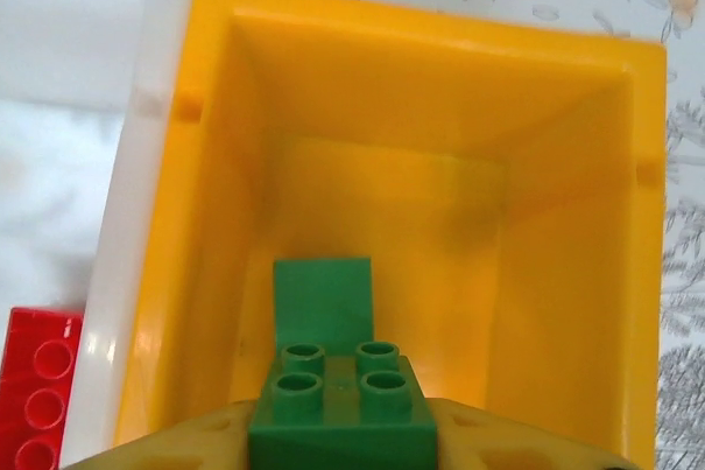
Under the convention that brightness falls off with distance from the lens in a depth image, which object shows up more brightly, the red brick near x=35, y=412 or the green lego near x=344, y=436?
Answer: the green lego
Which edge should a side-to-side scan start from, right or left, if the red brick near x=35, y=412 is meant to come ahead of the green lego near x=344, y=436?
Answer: left
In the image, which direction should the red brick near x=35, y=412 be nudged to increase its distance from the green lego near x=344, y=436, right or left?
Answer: left
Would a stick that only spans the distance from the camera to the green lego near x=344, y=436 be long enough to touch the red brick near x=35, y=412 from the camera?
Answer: no
